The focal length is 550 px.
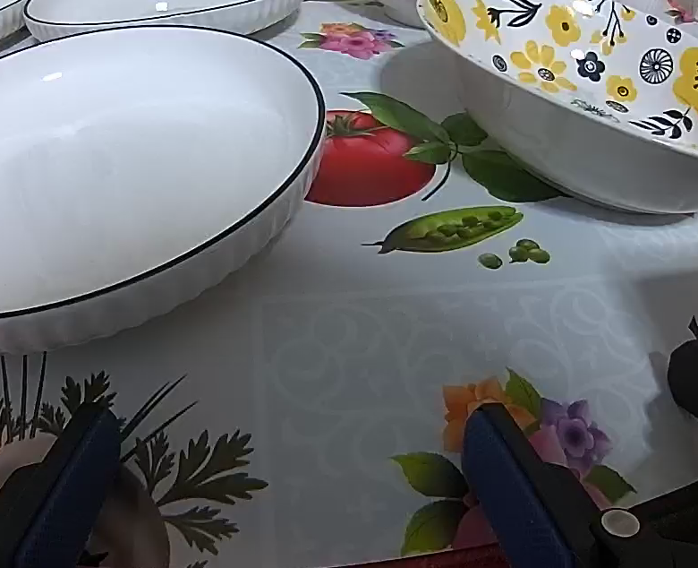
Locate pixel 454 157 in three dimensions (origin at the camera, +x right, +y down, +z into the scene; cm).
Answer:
(4.2, -4.9, 21.1)

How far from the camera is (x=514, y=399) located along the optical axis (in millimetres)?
135

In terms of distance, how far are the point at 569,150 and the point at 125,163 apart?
15.4 cm

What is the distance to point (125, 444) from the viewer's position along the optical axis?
11.7cm

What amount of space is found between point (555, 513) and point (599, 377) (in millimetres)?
74

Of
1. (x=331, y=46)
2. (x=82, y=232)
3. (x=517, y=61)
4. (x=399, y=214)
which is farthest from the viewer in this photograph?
(x=331, y=46)

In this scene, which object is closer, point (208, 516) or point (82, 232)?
point (208, 516)

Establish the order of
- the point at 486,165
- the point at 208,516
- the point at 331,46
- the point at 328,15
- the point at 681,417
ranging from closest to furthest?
the point at 208,516 → the point at 681,417 → the point at 486,165 → the point at 331,46 → the point at 328,15

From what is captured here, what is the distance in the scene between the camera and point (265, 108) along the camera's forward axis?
0.20 metres

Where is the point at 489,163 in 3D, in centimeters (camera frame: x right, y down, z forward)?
(5.7, -4.7, 21.1)

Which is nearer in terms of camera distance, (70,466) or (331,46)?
(70,466)

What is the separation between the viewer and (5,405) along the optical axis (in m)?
0.12

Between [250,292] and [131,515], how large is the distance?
7.1cm

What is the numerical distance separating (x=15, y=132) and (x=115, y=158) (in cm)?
5.4

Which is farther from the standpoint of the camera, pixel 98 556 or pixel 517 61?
pixel 517 61

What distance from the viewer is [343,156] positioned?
0.20 meters

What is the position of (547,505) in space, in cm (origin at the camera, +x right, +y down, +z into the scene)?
(3.3, 3.6, 8.0)

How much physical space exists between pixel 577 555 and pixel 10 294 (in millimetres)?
156

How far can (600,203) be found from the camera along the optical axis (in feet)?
0.61

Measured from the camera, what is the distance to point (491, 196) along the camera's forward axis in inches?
7.68

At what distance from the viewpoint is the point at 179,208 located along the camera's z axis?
0.561 feet

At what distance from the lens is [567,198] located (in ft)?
0.65

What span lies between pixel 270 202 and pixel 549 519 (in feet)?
0.30
